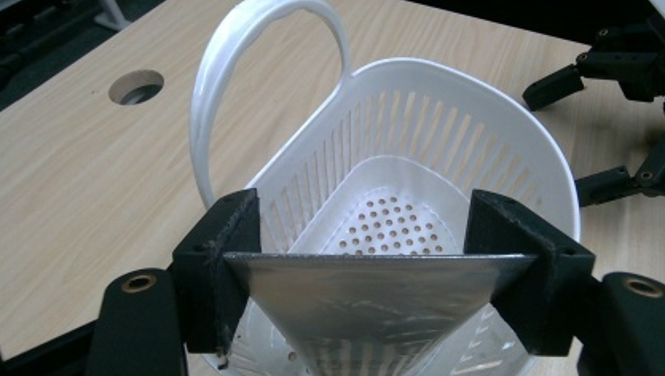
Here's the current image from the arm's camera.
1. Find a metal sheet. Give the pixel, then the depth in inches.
x=370, y=301, 2.9 in
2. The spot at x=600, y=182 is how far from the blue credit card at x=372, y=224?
I can't find the blue credit card in this picture.
